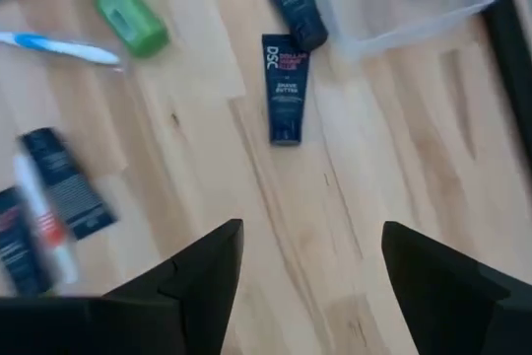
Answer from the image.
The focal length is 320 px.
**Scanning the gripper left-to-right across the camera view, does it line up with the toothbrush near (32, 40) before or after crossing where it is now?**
before

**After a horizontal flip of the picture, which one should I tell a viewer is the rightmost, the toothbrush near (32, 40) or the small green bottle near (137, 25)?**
the toothbrush

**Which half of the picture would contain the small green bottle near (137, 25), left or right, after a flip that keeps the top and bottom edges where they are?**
right

